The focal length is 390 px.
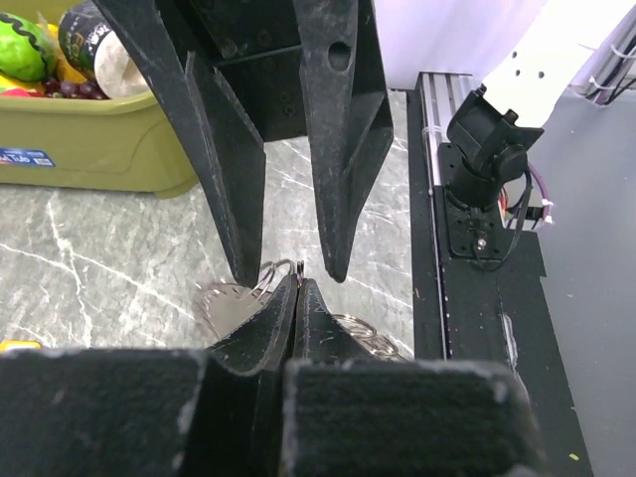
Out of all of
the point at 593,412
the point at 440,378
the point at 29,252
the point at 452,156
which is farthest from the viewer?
the point at 452,156

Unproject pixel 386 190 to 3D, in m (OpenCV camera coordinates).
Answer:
(0.095, -0.070, 0.536)

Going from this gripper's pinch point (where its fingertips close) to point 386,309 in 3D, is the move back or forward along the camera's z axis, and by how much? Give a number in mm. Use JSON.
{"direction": "forward", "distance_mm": 286}

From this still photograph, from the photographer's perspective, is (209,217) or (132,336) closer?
(132,336)

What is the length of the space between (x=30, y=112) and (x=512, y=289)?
546 millimetres

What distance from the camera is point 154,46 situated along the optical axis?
0.418 feet

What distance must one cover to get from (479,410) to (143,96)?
0.42m

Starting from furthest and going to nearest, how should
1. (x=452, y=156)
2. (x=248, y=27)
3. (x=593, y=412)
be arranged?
(x=452, y=156) → (x=593, y=412) → (x=248, y=27)

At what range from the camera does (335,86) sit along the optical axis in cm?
12.4

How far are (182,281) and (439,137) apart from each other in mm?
427

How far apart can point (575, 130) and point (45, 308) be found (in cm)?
77.9

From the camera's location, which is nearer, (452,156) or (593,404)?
(593,404)

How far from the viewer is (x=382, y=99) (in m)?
0.16

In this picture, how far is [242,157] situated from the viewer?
6.40 inches

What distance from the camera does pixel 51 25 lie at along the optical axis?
22.16 inches

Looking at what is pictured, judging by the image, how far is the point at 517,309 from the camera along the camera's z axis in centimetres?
43.2

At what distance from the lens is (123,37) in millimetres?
128

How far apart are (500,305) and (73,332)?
1.541 feet

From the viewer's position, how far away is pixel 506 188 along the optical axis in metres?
0.53

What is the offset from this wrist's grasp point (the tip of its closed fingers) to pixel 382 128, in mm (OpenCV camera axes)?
(35, -68, 26)

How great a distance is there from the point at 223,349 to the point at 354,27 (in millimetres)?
98

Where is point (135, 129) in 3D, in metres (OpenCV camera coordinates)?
(-0.190, -0.117, 0.406)

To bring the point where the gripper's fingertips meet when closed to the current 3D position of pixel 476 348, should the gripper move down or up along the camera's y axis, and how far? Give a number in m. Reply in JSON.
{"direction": "down", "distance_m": 0.096}

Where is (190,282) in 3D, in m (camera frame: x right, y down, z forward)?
(-0.147, 0.048, 0.451)

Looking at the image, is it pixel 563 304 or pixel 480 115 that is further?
pixel 563 304

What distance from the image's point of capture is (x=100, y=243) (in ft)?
1.58

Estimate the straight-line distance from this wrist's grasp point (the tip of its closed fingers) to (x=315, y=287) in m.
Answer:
0.02
